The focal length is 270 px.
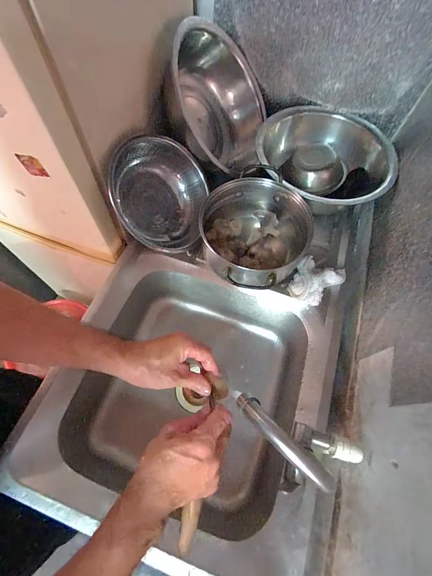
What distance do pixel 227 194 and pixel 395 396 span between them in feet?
1.586

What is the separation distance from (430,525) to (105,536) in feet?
1.016

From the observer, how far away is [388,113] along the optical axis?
2.351 ft

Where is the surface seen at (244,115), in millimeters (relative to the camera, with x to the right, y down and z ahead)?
(73, -448, 710)

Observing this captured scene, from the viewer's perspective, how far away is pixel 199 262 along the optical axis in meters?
0.640

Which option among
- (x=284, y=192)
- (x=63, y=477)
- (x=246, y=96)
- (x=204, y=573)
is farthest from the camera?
(x=246, y=96)

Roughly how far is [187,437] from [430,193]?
548 mm

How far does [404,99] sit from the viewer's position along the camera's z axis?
68.3cm

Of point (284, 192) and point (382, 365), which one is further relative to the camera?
point (284, 192)

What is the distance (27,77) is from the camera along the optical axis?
352mm

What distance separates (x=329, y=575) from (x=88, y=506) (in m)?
0.364

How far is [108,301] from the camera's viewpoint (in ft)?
1.949

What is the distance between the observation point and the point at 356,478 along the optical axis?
402 mm

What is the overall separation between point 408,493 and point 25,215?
2.766 ft

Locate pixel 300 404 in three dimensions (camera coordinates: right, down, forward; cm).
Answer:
(15.8, 21.7, 50.9)

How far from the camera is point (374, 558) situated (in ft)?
1.038

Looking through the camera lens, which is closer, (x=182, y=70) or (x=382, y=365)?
(x=382, y=365)

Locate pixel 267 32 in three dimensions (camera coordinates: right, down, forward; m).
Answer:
(0.120, -0.601, 0.643)

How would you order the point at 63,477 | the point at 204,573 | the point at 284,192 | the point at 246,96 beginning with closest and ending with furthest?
the point at 204,573
the point at 63,477
the point at 284,192
the point at 246,96

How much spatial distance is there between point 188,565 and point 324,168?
81.4cm

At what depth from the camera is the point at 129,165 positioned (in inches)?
22.07

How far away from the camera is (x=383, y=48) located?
613 mm

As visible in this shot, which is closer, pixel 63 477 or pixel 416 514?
pixel 416 514
